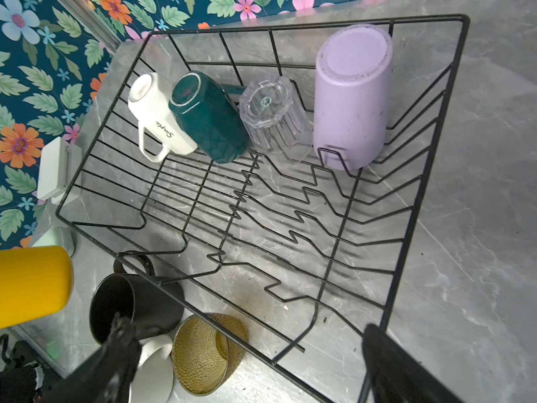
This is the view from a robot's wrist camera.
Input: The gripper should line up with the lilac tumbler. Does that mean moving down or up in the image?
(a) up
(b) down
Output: (a)
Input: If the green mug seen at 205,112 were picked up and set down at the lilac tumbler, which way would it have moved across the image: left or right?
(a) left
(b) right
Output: (b)
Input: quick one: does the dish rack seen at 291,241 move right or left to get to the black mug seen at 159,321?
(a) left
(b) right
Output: (a)
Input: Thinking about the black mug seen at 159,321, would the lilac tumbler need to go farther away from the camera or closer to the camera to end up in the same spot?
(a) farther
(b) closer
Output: (a)
